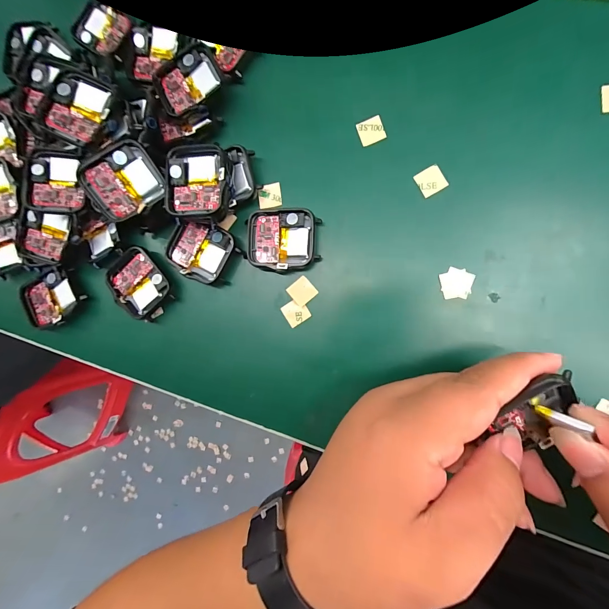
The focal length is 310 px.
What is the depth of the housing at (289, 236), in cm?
19.7
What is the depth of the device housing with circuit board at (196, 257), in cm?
20.5
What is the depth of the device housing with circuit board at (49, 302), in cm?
22.3
